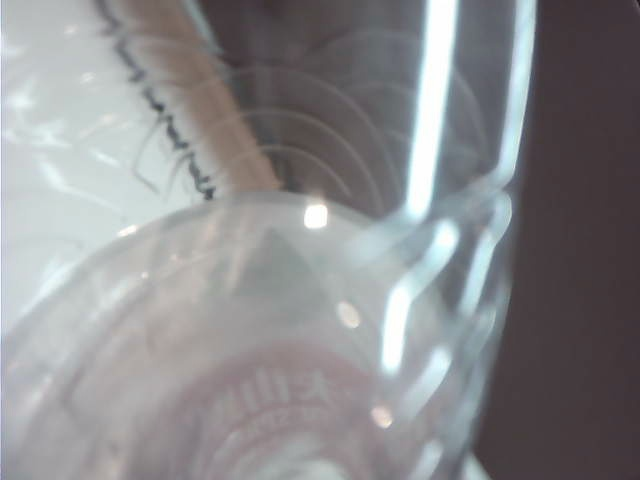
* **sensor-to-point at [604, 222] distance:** 15.3 inches
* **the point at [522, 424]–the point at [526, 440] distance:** 0.8 inches
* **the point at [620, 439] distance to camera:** 17.6 inches
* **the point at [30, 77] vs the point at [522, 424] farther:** the point at [522, 424]
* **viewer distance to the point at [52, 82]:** 11.8 inches
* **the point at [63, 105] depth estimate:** 11.8 inches
